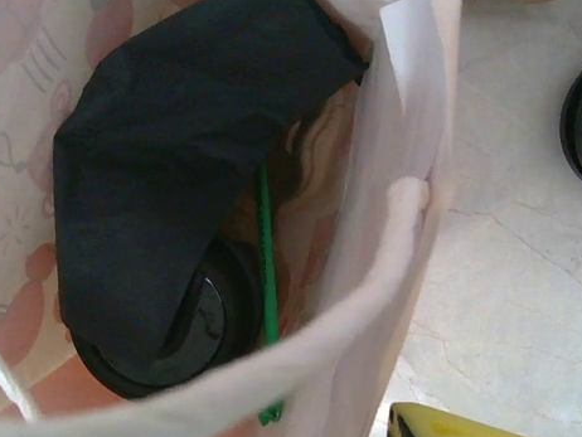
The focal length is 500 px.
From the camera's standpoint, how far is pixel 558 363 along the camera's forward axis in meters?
0.31

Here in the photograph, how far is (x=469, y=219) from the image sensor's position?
0.32 metres

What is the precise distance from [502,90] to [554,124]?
3.8cm

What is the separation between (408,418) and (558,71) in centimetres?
29.1

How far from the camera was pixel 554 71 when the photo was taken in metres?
0.30

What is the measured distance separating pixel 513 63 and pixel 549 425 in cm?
23.0

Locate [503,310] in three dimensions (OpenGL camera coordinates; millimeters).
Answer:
(136, -59, -315)

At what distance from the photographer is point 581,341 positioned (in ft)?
1.01

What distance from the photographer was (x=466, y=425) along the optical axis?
0.08 metres

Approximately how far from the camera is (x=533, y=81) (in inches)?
12.01

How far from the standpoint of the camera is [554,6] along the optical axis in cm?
30.1

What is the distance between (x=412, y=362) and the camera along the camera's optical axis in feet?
1.07

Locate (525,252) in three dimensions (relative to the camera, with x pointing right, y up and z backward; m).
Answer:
(0.147, -0.022, -0.311)

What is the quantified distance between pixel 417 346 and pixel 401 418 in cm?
25.8

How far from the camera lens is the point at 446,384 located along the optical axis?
324 millimetres

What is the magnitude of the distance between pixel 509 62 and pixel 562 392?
0.689 feet

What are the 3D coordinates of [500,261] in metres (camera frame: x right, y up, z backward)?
(0.133, -0.027, -0.314)

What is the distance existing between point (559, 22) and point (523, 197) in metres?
0.10
